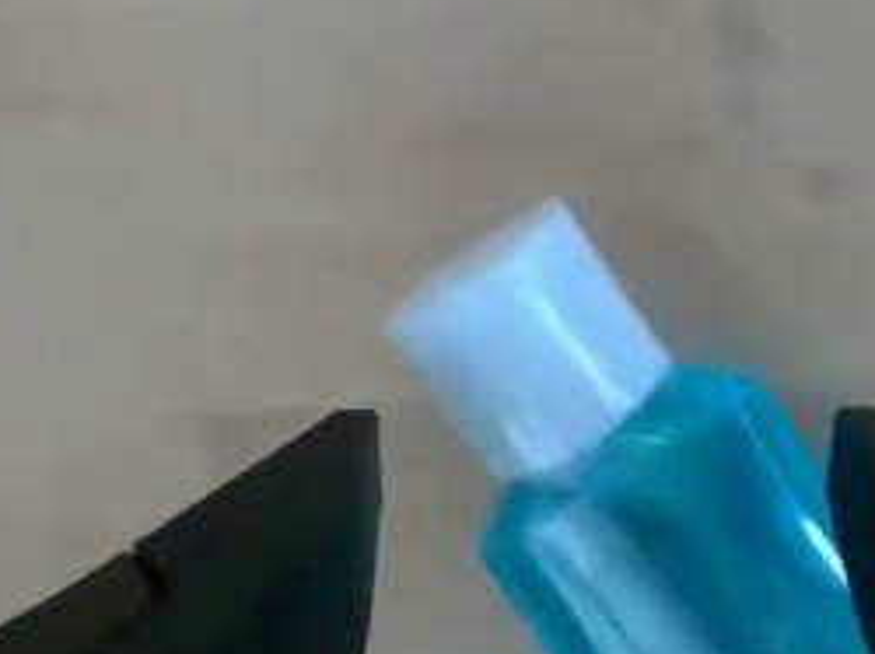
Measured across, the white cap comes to 2.5 cm.
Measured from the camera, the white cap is 12.6 cm away.
